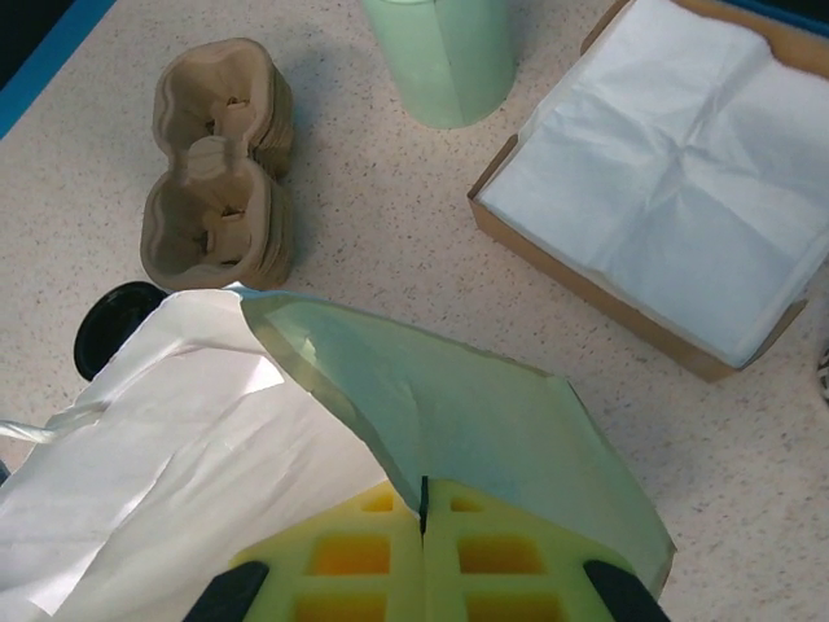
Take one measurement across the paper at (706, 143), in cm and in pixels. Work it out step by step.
Actual size ≈ 19.9 cm
Edge pixels: (609, 290), (769, 50)
Apparent size = √((769 - 609)² + (290 - 50)²) = 288 px
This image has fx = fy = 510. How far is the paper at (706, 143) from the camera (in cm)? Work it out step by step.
Distance = focal length × actual size / apparent size = 510 × 19.9 / 288 = 35.2 cm
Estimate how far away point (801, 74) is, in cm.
33.5
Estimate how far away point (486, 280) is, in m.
0.401
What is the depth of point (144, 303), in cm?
42.3
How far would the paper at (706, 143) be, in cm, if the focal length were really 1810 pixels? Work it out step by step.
Distance = focal length × actual size / apparent size = 1810 × 19.9 / 288 = 125.1 cm
